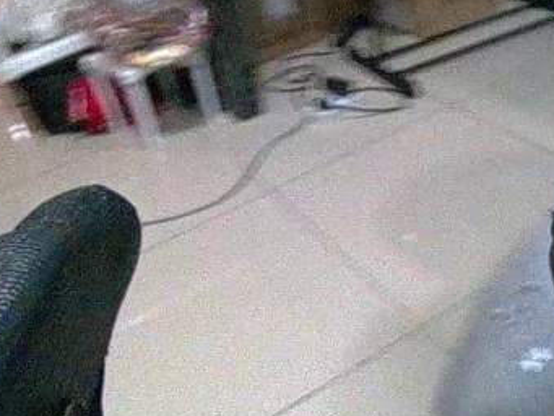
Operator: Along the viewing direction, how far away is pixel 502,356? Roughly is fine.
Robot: About 73 centimetres.
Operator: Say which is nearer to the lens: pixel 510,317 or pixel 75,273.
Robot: Pixel 75,273.
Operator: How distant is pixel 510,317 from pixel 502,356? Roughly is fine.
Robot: About 4 centimetres.
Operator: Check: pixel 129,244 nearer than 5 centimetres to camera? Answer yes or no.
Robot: No.
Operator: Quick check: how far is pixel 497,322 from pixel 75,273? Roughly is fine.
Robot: About 75 centimetres.
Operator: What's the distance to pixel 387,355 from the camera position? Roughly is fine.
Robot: About 114 centimetres.
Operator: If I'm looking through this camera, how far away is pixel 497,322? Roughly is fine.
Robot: About 76 centimetres.
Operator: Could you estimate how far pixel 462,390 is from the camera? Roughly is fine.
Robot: About 81 centimetres.
